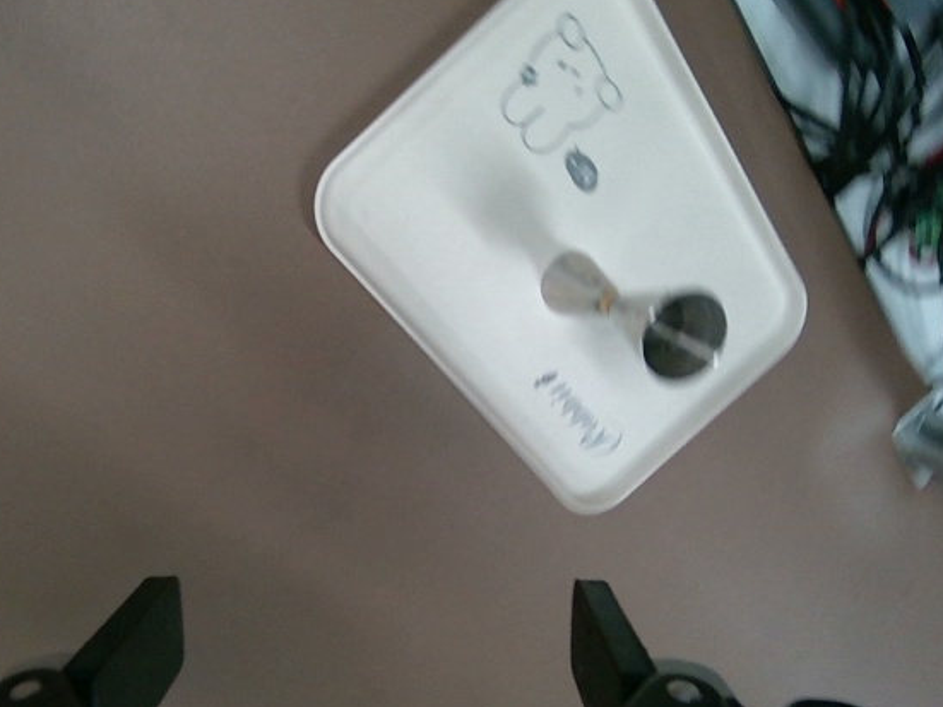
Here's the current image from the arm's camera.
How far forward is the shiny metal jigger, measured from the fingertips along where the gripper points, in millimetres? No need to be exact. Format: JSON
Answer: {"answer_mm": 157}
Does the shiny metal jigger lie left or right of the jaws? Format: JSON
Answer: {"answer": "right"}
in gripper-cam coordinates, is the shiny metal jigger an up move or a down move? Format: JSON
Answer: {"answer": "up"}
